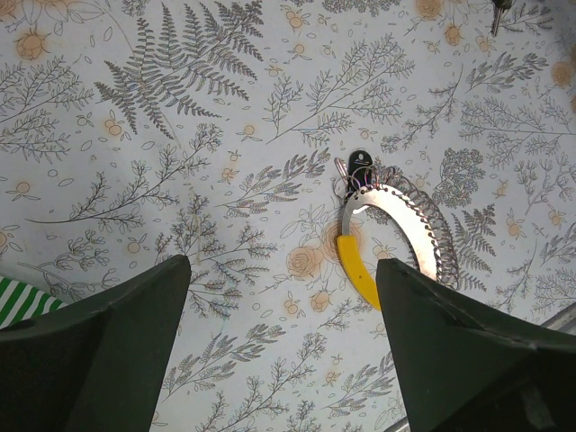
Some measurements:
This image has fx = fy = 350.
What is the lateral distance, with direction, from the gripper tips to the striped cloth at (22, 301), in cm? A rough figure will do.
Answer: 19 centimeters left.
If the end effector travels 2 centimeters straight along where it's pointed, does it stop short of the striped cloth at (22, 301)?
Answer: Yep.
